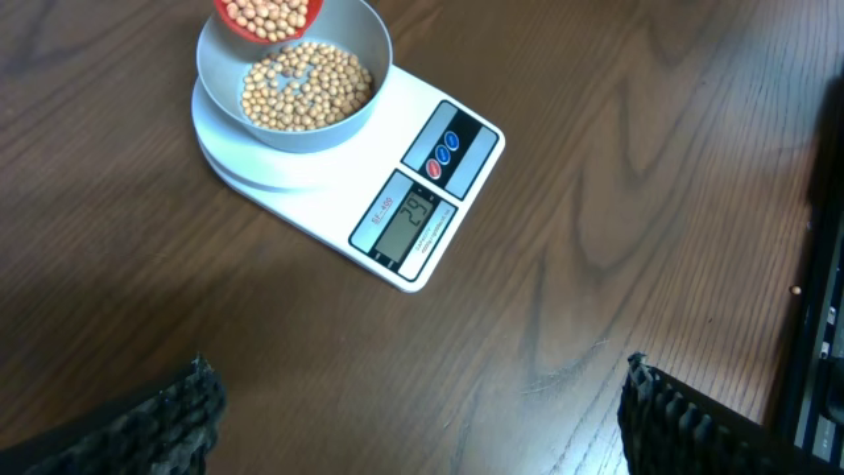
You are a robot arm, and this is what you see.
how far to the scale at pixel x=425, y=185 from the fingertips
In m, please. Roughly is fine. 0.24
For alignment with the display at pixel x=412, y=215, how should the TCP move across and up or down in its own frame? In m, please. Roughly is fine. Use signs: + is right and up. (-0.01, -0.05)
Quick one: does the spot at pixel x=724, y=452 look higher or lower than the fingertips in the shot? lower
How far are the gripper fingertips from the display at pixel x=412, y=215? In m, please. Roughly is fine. 0.22
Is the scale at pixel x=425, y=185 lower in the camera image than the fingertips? no
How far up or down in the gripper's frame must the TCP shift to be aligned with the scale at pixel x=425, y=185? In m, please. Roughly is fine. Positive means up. -0.03
